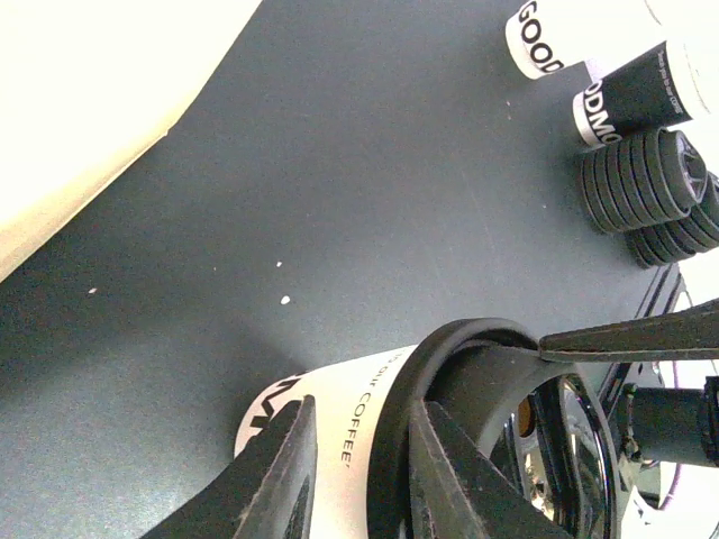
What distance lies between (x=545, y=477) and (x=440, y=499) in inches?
2.58

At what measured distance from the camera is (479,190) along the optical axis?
12.89 inches

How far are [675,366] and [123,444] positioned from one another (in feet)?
1.827

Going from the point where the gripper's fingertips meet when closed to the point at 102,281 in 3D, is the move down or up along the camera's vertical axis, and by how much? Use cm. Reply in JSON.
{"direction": "up", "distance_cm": 3.0}

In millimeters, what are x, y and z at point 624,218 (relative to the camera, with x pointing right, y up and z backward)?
(254, 52, -422)

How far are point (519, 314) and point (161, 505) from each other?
0.265m

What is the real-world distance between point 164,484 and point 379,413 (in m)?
0.105

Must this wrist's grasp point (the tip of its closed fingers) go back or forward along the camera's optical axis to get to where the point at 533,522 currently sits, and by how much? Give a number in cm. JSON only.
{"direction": "back", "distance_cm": 4.4}

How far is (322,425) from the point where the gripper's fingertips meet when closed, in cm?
2.9

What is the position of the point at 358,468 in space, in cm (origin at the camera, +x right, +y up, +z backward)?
(-0.1, -4.5, -10.1)

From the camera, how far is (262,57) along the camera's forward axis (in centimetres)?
22.5

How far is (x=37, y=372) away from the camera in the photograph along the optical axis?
145 mm

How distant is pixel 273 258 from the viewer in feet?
0.686

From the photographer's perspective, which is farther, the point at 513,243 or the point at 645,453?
the point at 645,453

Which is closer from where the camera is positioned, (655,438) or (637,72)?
(655,438)

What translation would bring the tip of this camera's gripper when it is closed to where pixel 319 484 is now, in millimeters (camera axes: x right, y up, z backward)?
(-11, -19, -13)

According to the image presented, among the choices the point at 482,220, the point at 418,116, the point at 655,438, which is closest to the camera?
the point at 418,116

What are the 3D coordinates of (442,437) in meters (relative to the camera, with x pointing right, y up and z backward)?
(0.013, -0.027, -0.073)

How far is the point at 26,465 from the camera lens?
139 millimetres

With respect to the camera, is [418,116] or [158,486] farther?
[418,116]

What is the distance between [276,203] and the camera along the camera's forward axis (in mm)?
216

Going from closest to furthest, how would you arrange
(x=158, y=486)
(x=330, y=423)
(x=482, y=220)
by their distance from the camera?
1. (x=330, y=423)
2. (x=158, y=486)
3. (x=482, y=220)

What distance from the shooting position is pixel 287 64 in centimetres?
23.4

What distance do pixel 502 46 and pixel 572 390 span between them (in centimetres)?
36.6

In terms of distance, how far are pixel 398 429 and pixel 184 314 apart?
0.117 meters

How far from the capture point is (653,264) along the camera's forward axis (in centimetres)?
50.6

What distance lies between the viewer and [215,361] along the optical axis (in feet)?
0.601
